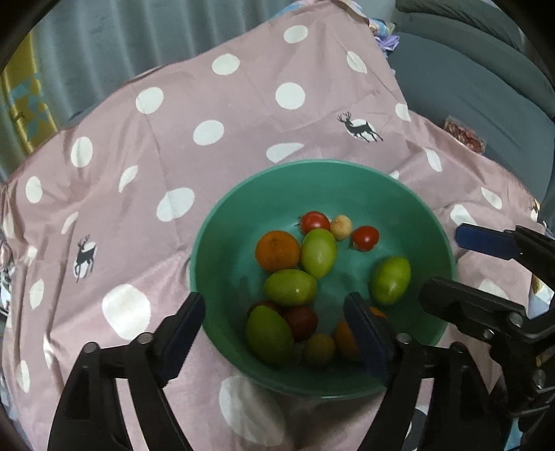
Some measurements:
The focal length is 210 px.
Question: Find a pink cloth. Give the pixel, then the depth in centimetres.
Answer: (208, 104), 39.8 centimeters

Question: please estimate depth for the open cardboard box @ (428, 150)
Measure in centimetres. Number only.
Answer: can't see any open cardboard box

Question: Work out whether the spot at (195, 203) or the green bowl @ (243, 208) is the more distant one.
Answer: spot at (195, 203)

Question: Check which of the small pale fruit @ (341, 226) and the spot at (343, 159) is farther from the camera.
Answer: spot at (343, 159)

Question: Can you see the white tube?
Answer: no

